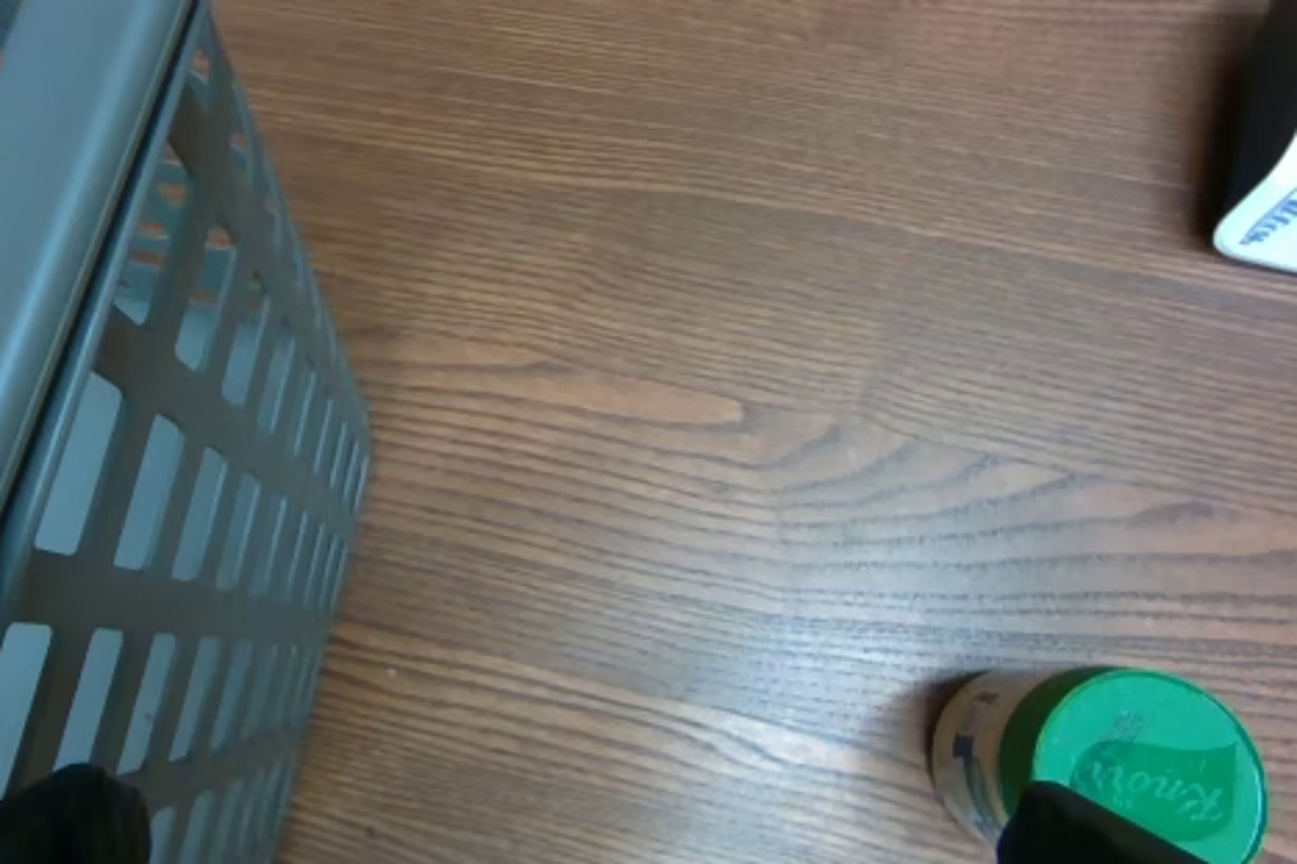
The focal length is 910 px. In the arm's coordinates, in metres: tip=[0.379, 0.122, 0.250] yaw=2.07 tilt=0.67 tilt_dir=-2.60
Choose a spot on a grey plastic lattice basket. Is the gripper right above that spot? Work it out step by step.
Grey plastic lattice basket: at (18, 440)
Where the gripper would land: (579, 733)
Offset right in the image ≈ -0.050 m
Offset up in the image ≈ 0.035 m
Image right, in the arm's axes = (cos(yaw), sin(yaw)) = (cos(2.07), sin(2.07)) = (-0.479, 0.878)
Image up, in the arm's axes = (-sin(yaw), cos(yaw)) = (-0.878, -0.479)
Move = offset right × image right + offset up × image up = -0.050 × (-0.479, 0.878) + 0.035 × (-0.878, -0.479) = (-0.007, -0.061) m
Target = tip + move = (0.379, 0.122) + (-0.007, -0.061) = (0.372, 0.061) m
Length of the move = √((-0.007)² + (-0.061)²) = 0.061 m
Lined up (within 0.02 m)? 0.061 ≥ 0.02, so no
